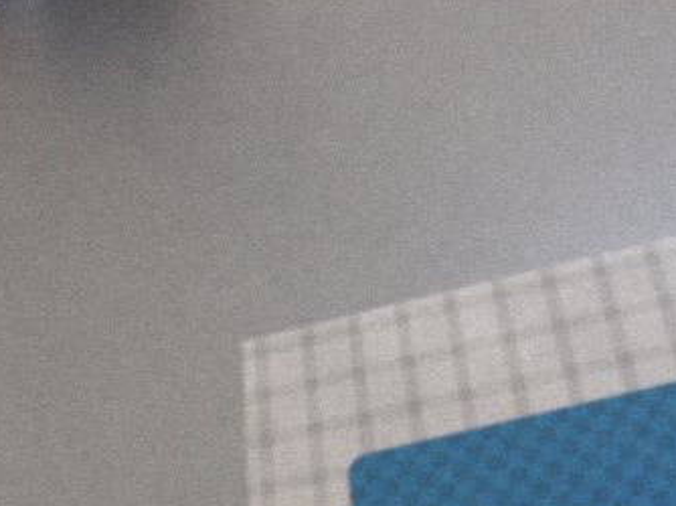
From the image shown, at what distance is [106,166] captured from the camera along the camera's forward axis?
6.342 feet

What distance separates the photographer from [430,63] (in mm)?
1819

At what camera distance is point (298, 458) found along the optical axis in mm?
531

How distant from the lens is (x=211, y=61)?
2010 mm

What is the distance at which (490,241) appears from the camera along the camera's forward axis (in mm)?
1554

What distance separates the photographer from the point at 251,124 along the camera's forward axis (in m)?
1.874
